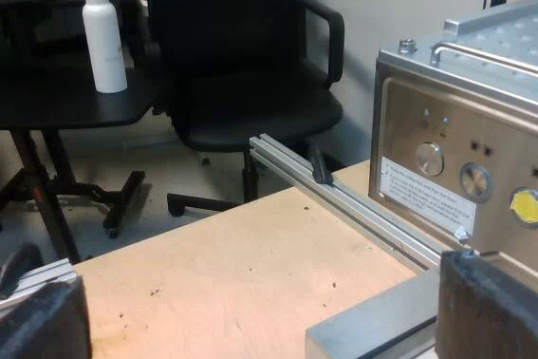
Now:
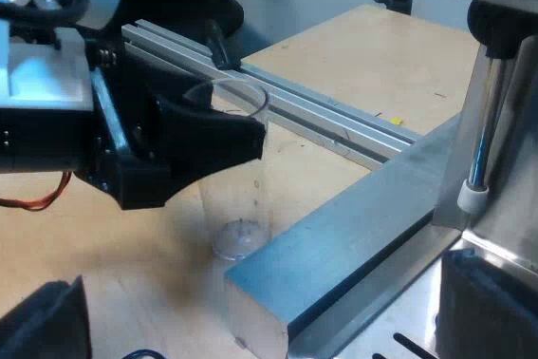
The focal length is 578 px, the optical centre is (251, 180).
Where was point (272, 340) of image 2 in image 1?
out of view
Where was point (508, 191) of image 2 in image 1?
hidden
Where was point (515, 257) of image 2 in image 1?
hidden
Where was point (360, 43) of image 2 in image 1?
hidden
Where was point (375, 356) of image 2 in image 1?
out of view
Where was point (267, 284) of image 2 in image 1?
[331, 341]
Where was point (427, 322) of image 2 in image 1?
out of view
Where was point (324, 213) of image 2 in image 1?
[374, 301]
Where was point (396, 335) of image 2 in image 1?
out of view
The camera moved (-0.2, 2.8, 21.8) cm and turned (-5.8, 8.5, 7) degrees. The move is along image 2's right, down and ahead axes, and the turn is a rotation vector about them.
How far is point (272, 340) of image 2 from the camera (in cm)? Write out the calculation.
Same point in image 1: out of view, so can't triangulate
Depth by eye ≈ 30.1 cm
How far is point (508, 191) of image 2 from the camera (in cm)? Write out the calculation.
Same point in image 1: hidden, so can't triangulate
Depth by eye ≈ 28.5 cm
